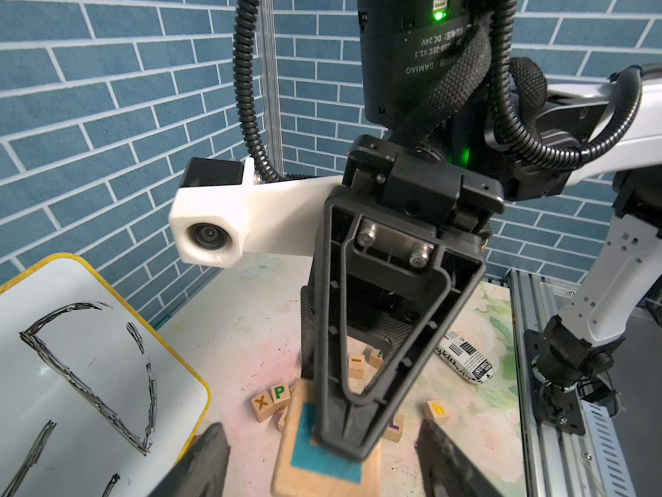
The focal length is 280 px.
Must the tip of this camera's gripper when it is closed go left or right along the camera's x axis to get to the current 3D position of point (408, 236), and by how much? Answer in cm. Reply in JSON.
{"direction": "right", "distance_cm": 3.1}

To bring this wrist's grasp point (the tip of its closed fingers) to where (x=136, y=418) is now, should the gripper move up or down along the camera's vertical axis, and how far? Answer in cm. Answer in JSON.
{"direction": "down", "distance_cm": 13.7}

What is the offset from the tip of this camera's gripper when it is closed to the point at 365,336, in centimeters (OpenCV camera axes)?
(1.9, -1.8, 3.4)

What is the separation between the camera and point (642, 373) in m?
0.56

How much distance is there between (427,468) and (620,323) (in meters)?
0.52

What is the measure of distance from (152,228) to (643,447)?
930 mm

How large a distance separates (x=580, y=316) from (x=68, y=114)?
801mm

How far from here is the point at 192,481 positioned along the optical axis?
0.211 feet

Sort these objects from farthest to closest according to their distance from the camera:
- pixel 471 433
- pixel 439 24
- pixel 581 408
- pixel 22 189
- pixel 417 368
pixel 581 408, pixel 471 433, pixel 22 189, pixel 439 24, pixel 417 368

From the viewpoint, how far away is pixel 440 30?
12.1 cm

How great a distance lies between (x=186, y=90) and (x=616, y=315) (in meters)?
0.80

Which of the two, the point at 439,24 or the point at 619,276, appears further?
the point at 619,276

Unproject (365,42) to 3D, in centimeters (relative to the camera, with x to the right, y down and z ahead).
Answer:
(1.6, -9.2, 14.0)

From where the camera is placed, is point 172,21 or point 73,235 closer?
point 73,235

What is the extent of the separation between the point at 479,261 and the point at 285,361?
489mm

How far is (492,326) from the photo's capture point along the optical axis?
621 mm

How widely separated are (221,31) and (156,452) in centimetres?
71.5

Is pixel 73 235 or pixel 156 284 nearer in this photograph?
pixel 73 235

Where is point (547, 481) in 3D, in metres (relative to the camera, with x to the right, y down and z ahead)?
(0.322, 0.324, 0.406)

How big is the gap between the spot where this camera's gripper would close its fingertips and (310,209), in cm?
7.8

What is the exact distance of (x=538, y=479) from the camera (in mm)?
407

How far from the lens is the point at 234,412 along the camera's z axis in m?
0.45

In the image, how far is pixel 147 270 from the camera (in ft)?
1.79

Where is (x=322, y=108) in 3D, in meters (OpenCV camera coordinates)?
(-0.026, -0.354, 0.781)

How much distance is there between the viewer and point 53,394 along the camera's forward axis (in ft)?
0.85

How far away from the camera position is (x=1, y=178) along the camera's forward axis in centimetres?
33.1

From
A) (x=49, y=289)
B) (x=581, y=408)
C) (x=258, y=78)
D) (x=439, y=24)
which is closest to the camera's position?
(x=439, y=24)
